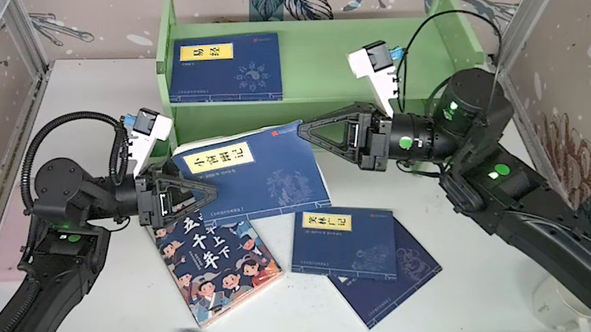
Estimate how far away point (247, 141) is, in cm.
61.9
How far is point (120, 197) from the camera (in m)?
0.632
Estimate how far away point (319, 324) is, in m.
0.830
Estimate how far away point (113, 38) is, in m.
1.210
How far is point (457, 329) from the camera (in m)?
0.820
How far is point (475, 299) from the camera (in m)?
0.845
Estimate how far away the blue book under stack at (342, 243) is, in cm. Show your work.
Edges: (291, 243), (394, 243)
Actual size ≈ 18.9 cm
Size in the image = 394 - 291 = 103 px
Focal length ≈ 480 px
Depth = focal length * actual size / size in the image = 480 * 18.9 / 103 = 88.1 cm
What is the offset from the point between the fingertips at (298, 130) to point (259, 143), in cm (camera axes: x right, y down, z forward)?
-4.7, 1.8, 2.0
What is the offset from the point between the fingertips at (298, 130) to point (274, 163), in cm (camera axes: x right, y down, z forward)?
-2.9, 4.4, 1.8
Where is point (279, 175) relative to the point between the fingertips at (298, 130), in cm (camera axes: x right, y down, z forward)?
-2.2, 5.9, 2.7
